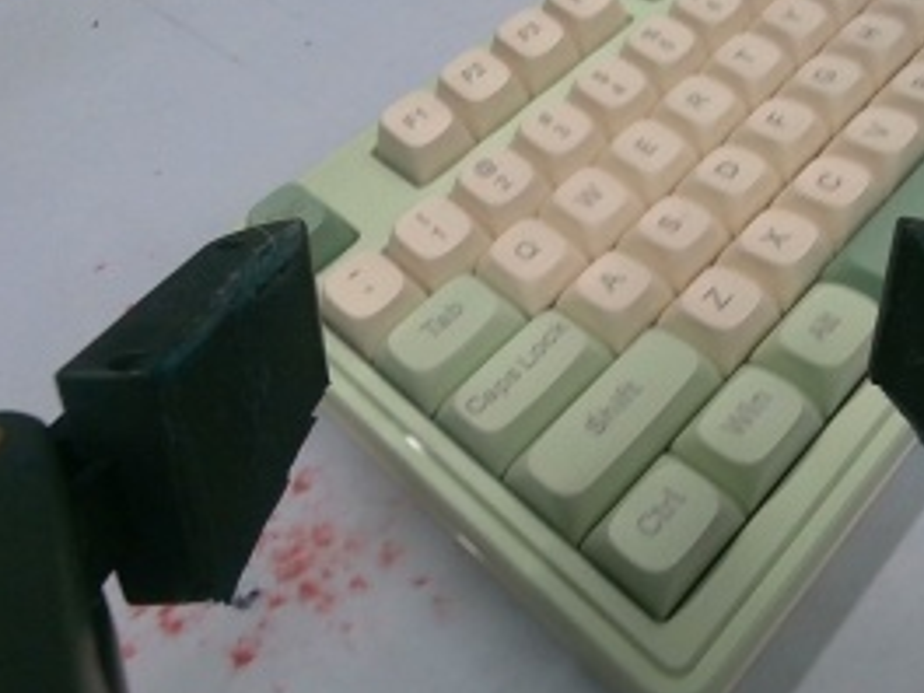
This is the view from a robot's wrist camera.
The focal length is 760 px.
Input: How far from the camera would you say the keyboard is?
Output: 0.177 meters.
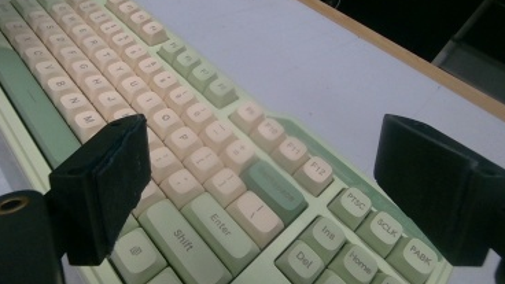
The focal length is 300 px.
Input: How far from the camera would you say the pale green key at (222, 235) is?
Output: 0.142 meters.
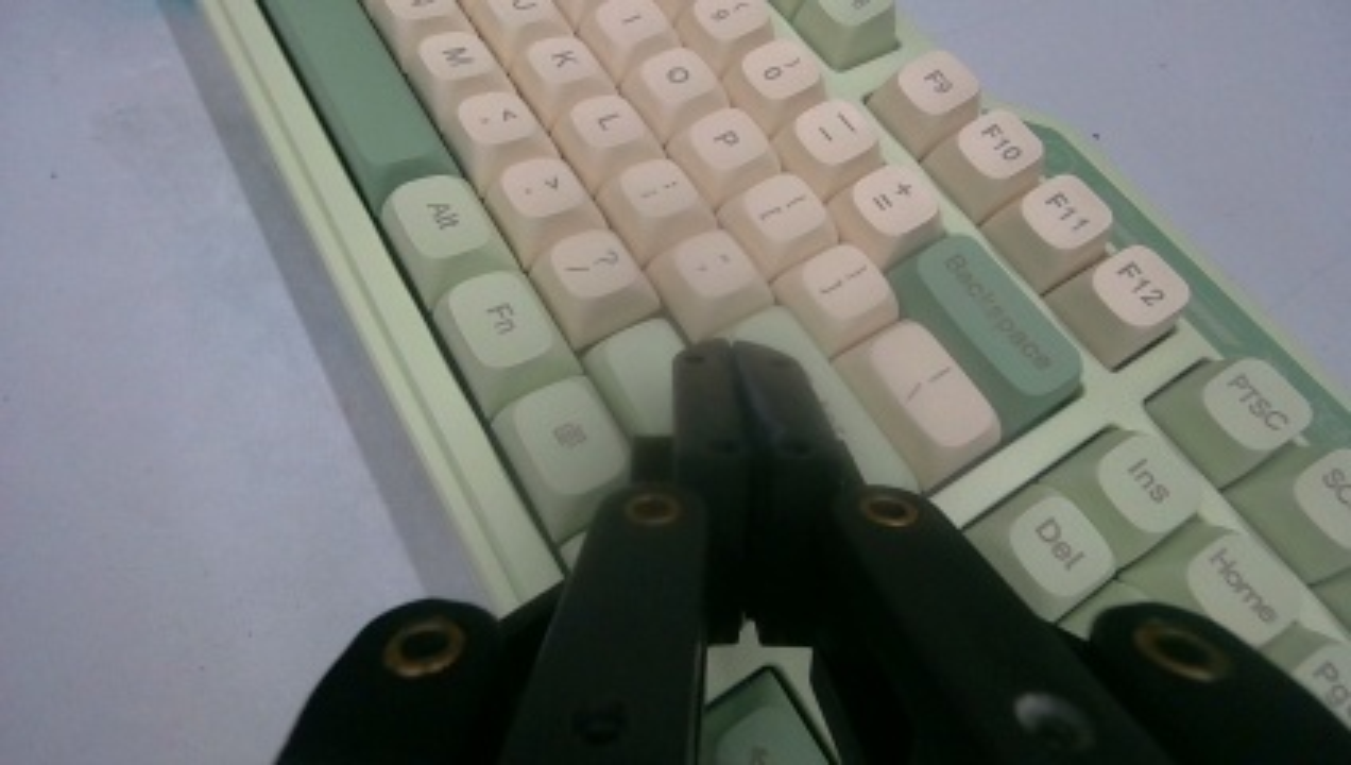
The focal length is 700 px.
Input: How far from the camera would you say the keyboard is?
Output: 0.131 meters.
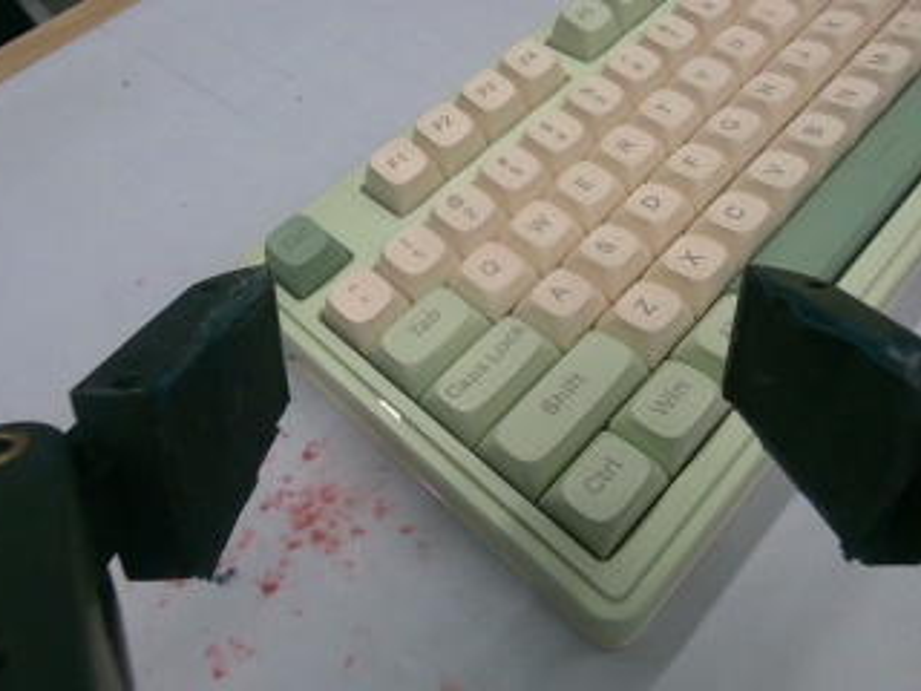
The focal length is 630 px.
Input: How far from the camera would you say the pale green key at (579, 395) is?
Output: 0.139 meters.
